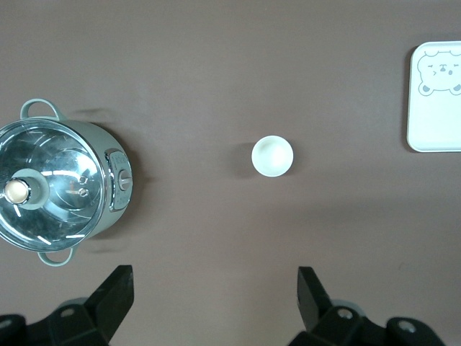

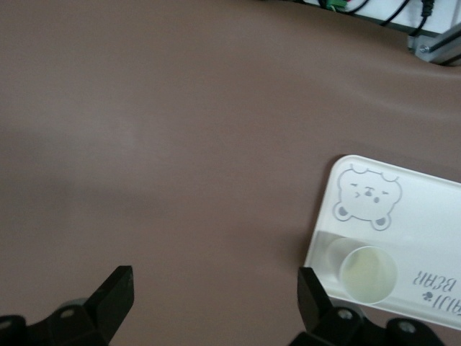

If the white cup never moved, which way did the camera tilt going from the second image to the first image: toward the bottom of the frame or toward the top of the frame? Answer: Toward the bottom of the frame.
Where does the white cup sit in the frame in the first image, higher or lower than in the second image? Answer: Higher.
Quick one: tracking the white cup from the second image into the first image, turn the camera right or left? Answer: Left.
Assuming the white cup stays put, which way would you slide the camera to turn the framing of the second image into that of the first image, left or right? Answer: Right.
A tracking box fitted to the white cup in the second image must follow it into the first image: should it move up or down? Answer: Up.
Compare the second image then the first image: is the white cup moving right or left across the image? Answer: Left.
